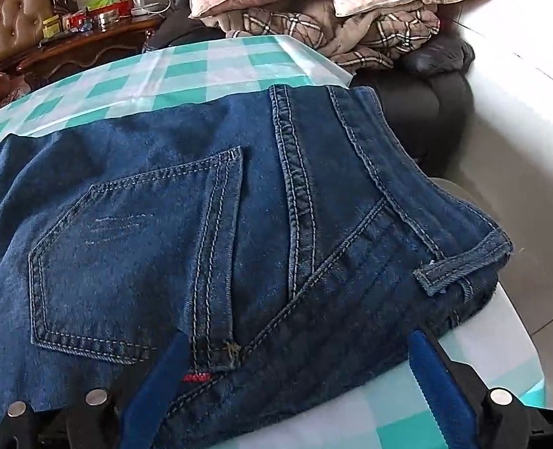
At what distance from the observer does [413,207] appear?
14.8cm

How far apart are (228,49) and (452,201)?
398mm

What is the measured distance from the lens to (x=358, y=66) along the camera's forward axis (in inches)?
25.60

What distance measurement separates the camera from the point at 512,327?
127 mm

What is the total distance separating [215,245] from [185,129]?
0.102 meters

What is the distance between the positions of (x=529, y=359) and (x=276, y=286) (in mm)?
141

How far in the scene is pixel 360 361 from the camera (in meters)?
0.111

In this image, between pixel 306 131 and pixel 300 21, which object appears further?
pixel 300 21

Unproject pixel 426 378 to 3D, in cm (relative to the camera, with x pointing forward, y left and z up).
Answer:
(8.4, -4.8, -4.9)

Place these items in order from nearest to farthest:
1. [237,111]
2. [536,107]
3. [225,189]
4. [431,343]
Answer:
[431,343] < [225,189] < [237,111] < [536,107]

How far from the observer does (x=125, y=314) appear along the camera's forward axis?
4.67 inches

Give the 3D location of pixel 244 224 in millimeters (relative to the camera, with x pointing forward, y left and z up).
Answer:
(147, 15, 0)

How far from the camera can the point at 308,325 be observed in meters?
0.117

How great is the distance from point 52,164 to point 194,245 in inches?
6.10

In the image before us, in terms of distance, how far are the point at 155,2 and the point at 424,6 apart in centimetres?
95.0

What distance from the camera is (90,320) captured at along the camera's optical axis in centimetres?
11.7

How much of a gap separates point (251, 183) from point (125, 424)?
12.8 cm

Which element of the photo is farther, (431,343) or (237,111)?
(237,111)

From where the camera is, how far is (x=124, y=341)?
111 millimetres

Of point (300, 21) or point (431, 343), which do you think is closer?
point (431, 343)

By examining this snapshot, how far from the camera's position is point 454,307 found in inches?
4.63

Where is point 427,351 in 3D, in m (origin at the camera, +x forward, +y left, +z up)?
(0.086, -0.048, -0.041)

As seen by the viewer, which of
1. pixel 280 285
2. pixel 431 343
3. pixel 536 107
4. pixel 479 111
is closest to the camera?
pixel 431 343
